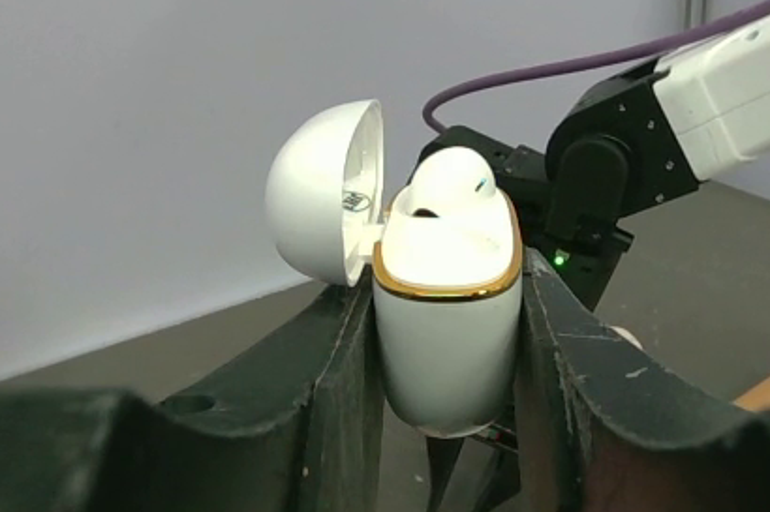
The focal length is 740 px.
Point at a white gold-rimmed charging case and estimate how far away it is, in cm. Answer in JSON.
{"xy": [446, 272], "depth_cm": 10.7}
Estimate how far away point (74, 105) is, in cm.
62.4
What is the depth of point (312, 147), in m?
0.111
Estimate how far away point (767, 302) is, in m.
0.682
